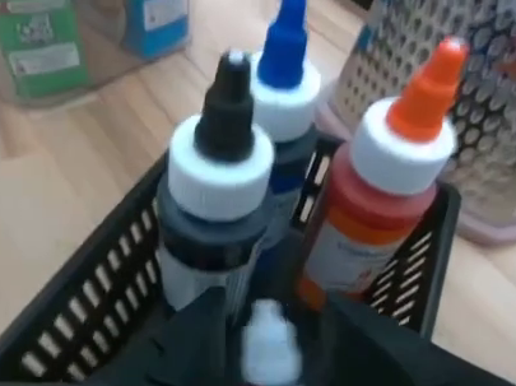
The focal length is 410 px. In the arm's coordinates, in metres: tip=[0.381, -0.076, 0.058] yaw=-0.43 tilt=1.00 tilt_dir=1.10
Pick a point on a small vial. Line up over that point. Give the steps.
Small vial: at (270, 375)
Where the gripper would land: (265, 354)
Gap right in the picture ≈ 0.002 m
Gap up in the picture ≈ -0.006 m
Picture right, in the arm's axes = (cos(yaw), sin(yaw)) = (cos(-0.43), sin(-0.43)) = (0.909, -0.417)
Picture up, in the arm's axes = (-sin(yaw), cos(yaw)) = (0.417, 0.909)
Move = gap right × picture right + gap up × picture up = 0.002 × (0.909, -0.417) + (-0.006) × (0.417, 0.909) = (-0.001, -0.006) m
Target = tip + move = (0.381, -0.076) + (-0.001, -0.006) = (0.380, -0.082) m
Distance to move = √((-0.001)² + (-0.006)²) = 0.006 m
Lined up already (within 0.02 m)? 0.006 < 0.02, so yes
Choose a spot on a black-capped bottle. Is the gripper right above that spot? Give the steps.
Black-capped bottle: at (214, 191)
Where the gripper would land: (265, 354)
Gap right in the picture ≈ -0.019 m
Gap up in the picture ≈ 0.018 m
Picture right, in the arm's axes = (cos(yaw), sin(yaw)) = (cos(-0.43), sin(-0.43)) = (0.909, -0.417)
Picture up, in the arm's axes = (-sin(yaw), cos(yaw)) = (0.417, 0.909)
Move = gap right × picture right + gap up × picture up = -0.019 × (0.909, -0.417) + 0.018 × (0.417, 0.909) = (-0.010, 0.024) m
Target = tip + move = (0.381, -0.076) + (-0.010, 0.024) = (0.371, -0.052) m
Distance to move = √((-0.010)² + 0.024²) = 0.026 m
Lined up (within 0.02 m)? 0.026 ≥ 0.02, so no
